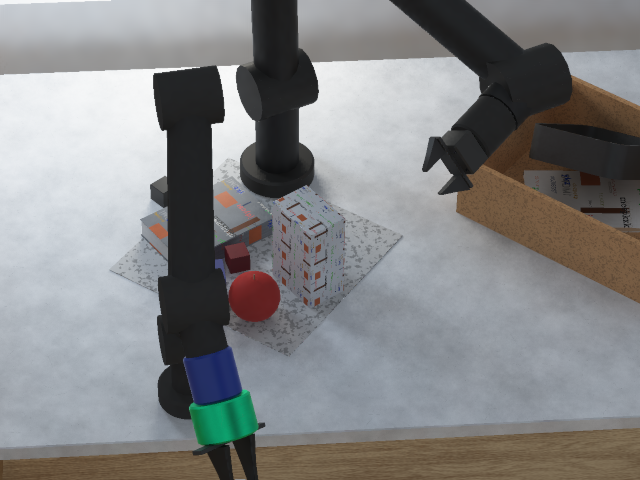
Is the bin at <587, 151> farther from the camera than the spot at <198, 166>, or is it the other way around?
The bin at <587, 151>

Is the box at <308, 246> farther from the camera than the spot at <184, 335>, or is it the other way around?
The box at <308, 246>

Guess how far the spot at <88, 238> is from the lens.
3.80 metres

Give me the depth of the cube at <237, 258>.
3.72 metres

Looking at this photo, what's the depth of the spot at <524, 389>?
3.55 metres

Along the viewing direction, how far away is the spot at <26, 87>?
4.09 metres

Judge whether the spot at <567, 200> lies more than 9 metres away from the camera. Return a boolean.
False

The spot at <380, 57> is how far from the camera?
4.25 metres

